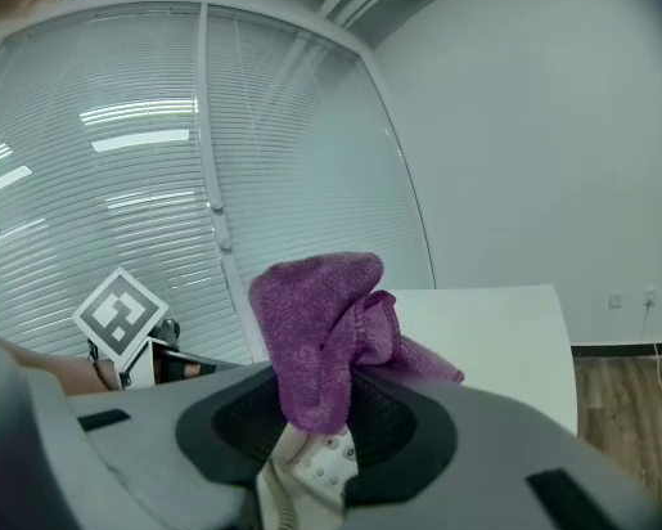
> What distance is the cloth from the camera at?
Roughly 88 millimeters
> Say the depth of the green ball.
Can't see any green ball
